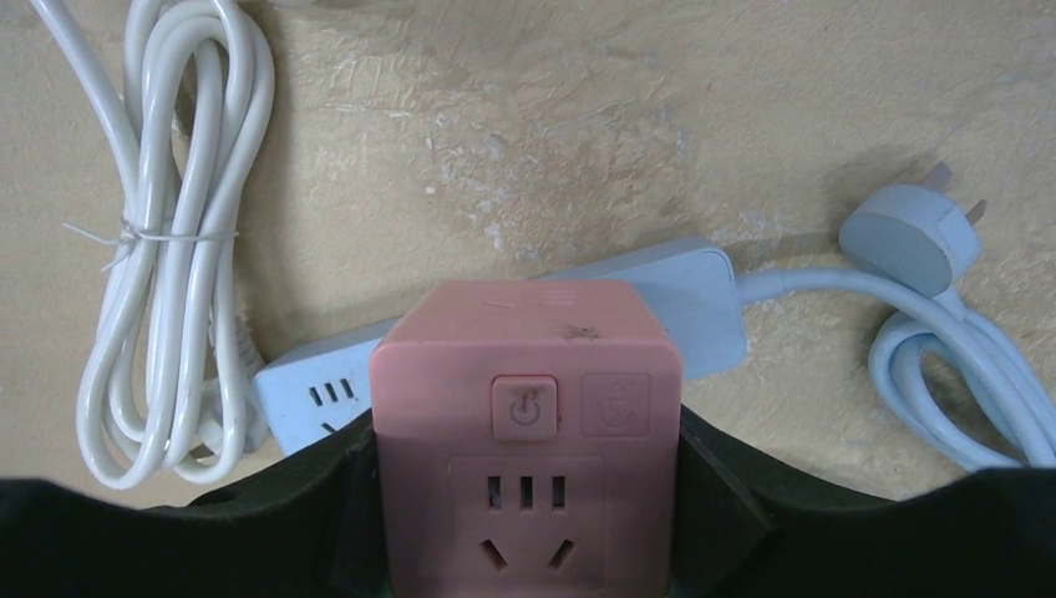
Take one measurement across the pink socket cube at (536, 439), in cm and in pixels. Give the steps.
Real size ≈ 5.5 cm
Edges: (377, 439), (678, 439)
Size in pixels = 678 - 377 = 301 px
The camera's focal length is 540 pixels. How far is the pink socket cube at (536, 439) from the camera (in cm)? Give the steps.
Depth = focal length × real size / size in pixels = 540 × 5.5 / 301 = 9.9 cm
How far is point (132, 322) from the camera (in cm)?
18.9
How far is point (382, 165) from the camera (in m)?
0.194
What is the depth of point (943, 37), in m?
0.171
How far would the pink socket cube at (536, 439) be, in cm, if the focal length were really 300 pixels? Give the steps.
Depth = focal length × real size / size in pixels = 300 × 5.5 / 301 = 5.5 cm
